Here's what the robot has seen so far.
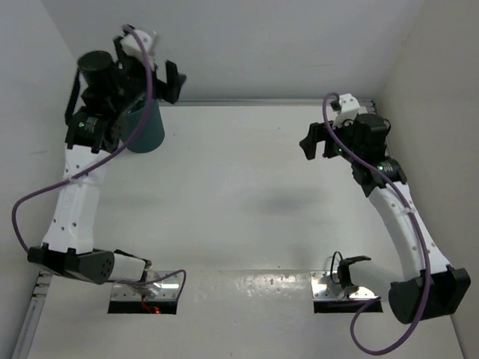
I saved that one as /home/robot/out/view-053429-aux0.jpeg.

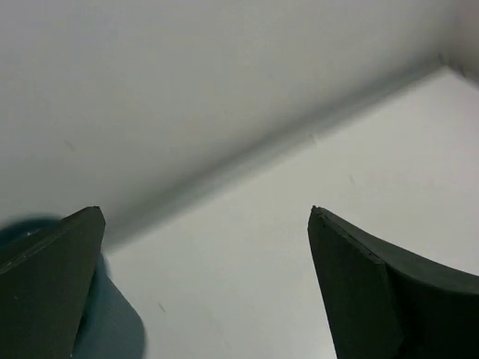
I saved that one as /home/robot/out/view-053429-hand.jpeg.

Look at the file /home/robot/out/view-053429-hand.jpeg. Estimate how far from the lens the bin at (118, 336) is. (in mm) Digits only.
422
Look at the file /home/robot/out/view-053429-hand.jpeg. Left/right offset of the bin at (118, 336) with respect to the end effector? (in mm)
110 left
